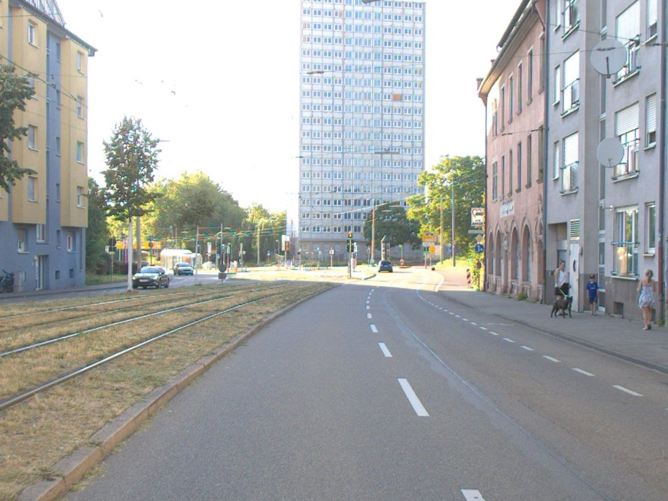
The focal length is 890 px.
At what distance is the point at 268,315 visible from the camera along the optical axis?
25.8 meters

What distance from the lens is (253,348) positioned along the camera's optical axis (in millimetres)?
16077

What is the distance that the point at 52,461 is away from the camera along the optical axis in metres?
6.16

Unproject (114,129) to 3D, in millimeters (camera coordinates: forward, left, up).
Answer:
(43009, 10686, 5625)

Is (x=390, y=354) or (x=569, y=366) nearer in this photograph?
(x=569, y=366)

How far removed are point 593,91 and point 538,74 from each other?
306 inches

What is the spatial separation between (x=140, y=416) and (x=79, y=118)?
52.1m

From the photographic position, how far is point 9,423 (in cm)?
737

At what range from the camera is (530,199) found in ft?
130

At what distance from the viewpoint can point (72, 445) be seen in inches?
264

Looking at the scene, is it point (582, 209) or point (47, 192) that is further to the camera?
point (47, 192)

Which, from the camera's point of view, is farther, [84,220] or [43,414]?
[84,220]

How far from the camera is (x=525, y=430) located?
841 centimetres

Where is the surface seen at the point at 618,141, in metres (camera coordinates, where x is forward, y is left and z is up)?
(25.37, -8.01, 2.94)

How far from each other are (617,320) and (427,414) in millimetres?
17081

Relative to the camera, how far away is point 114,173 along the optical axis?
40714 mm

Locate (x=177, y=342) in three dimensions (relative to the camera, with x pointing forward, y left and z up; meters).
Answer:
(15.37, 2.72, -1.52)

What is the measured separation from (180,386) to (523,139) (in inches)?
1320

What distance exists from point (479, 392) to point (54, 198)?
4773 cm

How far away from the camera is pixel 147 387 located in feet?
32.3

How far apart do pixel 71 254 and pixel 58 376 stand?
160 feet

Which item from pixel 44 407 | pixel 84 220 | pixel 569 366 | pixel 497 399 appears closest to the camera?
pixel 44 407

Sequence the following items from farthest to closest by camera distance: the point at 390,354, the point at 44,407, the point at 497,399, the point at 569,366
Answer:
the point at 390,354, the point at 569,366, the point at 497,399, the point at 44,407
